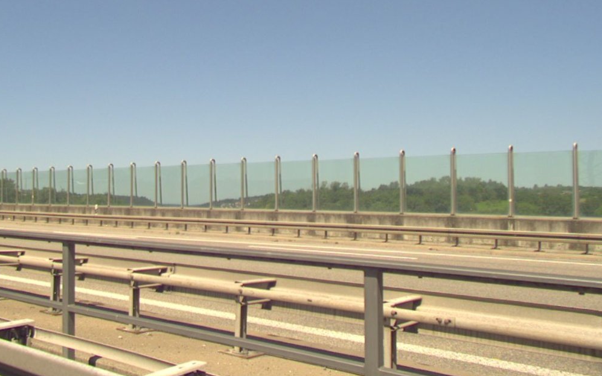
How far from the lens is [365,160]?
26.0 m

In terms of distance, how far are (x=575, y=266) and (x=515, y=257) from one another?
9.40 ft

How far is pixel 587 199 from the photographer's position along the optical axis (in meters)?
21.8

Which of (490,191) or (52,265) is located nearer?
(52,265)

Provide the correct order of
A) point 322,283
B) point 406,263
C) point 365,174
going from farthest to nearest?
point 365,174 → point 406,263 → point 322,283

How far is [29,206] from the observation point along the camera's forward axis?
38.6m

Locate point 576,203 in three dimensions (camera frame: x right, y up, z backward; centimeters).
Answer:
(902, -50, -2191)

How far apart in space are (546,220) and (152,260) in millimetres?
13998

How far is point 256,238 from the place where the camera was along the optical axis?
87.7 feet

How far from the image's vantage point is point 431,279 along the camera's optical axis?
12945 millimetres

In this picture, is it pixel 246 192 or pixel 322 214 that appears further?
pixel 246 192

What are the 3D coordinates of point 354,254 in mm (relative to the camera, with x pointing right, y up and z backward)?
(1625, -2051, -19619)

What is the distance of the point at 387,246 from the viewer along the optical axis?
2346 cm

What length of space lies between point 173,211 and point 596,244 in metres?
19.2

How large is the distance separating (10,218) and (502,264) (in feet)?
111

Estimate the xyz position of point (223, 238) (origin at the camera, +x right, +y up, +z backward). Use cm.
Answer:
(-357, -224, -2736)

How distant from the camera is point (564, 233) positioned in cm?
2084

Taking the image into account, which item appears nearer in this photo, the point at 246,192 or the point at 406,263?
the point at 406,263

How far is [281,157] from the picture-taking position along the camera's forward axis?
2810cm

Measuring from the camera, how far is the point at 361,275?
517 inches

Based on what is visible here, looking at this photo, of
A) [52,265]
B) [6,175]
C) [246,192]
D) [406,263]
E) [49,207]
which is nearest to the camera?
[52,265]

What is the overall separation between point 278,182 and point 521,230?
10341mm

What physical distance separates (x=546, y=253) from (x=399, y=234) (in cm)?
484
